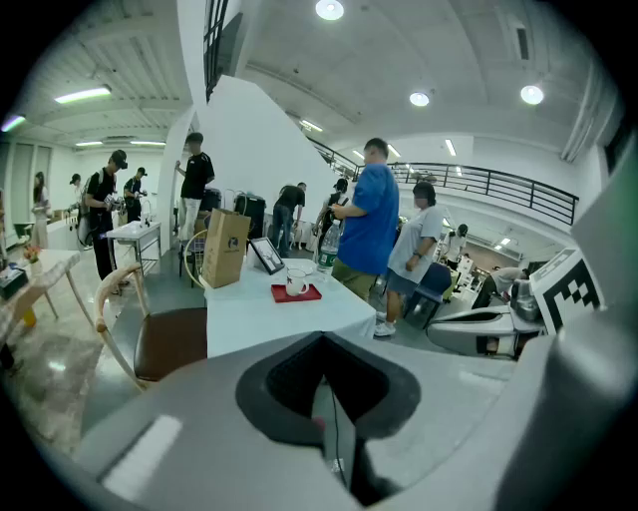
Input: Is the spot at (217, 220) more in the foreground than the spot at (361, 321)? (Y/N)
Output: Y.
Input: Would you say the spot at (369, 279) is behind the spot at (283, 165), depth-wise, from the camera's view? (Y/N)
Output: N.
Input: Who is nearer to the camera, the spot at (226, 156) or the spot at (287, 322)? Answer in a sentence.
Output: Looking at the spot at (226, 156) and the spot at (287, 322), the camera sits closer to the spot at (287, 322).
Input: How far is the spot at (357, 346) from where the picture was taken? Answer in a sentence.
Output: The estimated depth of the spot at (357, 346) from the camera is 80 millimeters.
